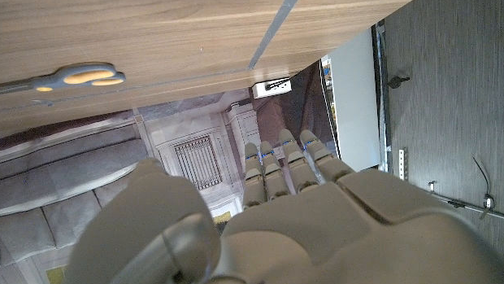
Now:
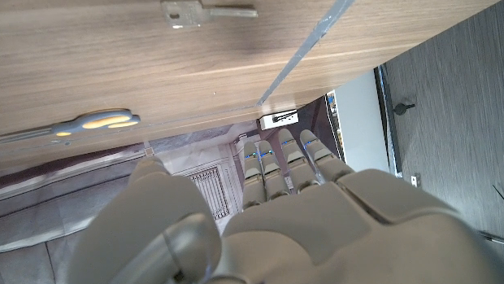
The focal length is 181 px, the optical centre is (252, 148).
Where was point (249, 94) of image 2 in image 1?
[238, 54]
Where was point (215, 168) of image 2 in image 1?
[206, 137]
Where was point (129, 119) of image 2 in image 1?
[113, 75]
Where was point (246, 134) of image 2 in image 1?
[238, 103]
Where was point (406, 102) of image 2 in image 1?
[402, 74]
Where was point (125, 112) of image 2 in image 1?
[108, 67]
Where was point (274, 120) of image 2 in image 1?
[267, 87]
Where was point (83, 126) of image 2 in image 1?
[64, 81]
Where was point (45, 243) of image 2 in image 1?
[41, 208]
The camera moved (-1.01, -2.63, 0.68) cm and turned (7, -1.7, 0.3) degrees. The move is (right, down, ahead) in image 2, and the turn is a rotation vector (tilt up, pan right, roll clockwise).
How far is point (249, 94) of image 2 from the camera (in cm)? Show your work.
Match in image 1: (238, 54)
Lens distortion: small, but non-square pixels can throw off triangulation
Depth ≈ 37.6 cm
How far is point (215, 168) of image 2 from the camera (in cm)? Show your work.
Match in image 1: (206, 137)
Lens distortion: small
Without the rotation = (206, 137) rotated by (-7, 1.7, -0.3) degrees = (212, 159)
Shift in y = 159 − 168 = -9 px, too small to triangulate
Depth ≈ 73.9 cm
